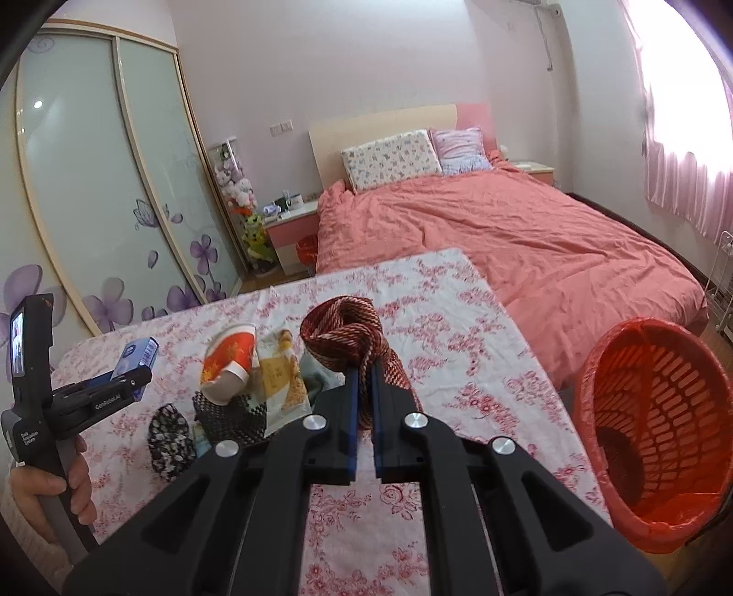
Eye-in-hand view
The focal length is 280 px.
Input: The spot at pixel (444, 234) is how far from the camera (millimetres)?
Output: 1108mm or so.
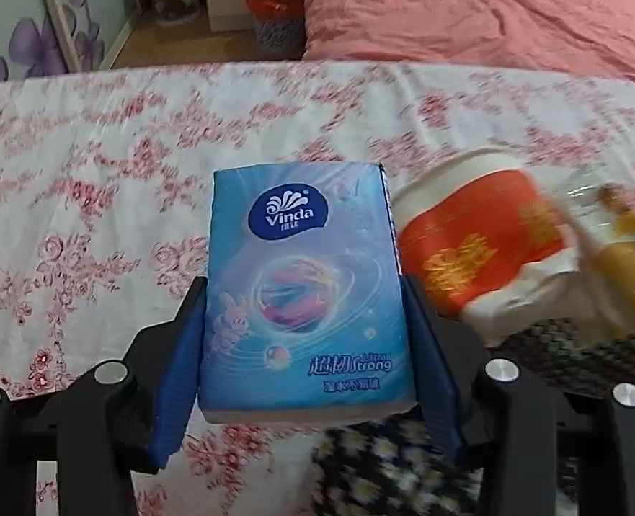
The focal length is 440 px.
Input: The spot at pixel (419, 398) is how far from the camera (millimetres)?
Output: 91mm or so.
